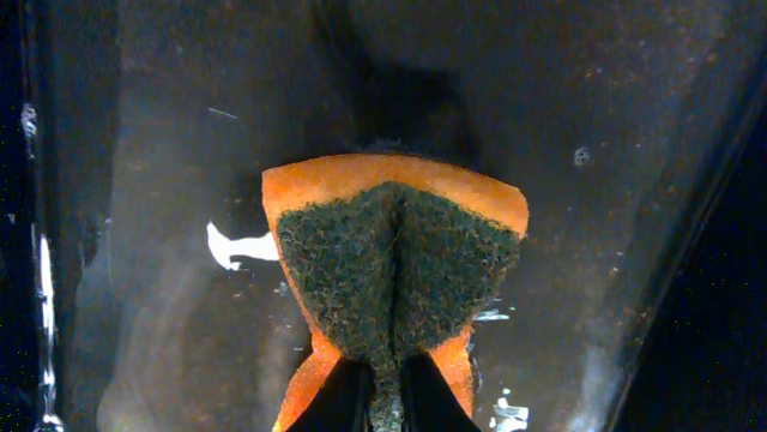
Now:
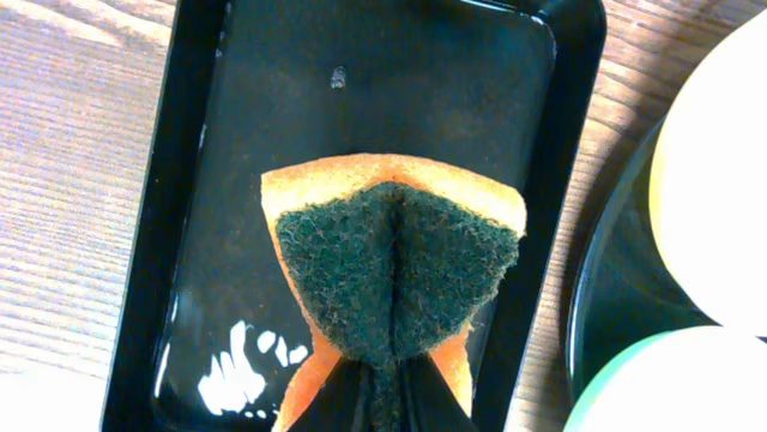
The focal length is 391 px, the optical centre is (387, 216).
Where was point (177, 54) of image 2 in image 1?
out of view
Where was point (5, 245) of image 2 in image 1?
out of view
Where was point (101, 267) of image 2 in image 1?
out of view
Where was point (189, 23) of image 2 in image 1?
out of view
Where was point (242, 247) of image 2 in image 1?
[156, 306]
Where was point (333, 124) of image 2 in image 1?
[309, 64]
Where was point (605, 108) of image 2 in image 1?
out of view
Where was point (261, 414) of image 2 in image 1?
out of view
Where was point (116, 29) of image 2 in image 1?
out of view
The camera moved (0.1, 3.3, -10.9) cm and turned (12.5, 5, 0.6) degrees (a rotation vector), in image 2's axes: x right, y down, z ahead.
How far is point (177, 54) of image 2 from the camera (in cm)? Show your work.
In image 1: out of view, so can't triangulate
Depth: about 16.4 cm
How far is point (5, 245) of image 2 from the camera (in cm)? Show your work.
In image 1: out of view, so can't triangulate
Depth: about 20.0 cm
